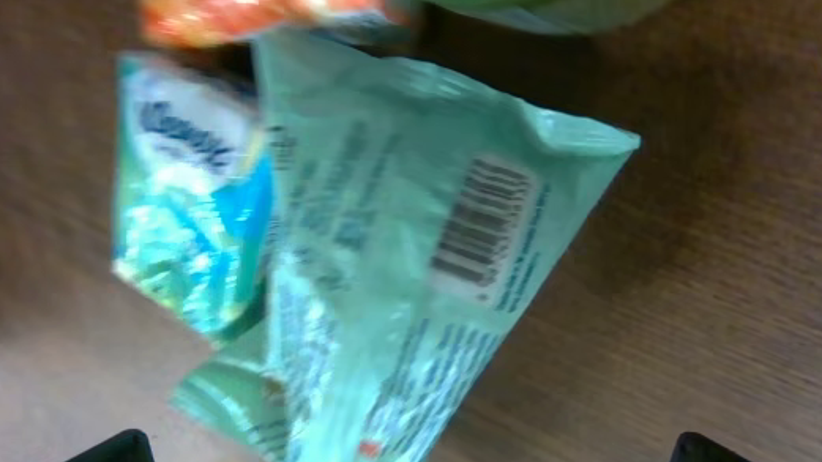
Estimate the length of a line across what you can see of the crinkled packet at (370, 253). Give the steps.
True size ≈ 10.6 cm
Opposite edges: (270, 461), (457, 74)
Size in pixels = √((457 − 270)² + (461 − 74)²) = 430 px
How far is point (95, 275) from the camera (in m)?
0.229
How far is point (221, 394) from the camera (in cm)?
14.4
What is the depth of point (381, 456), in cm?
11.6
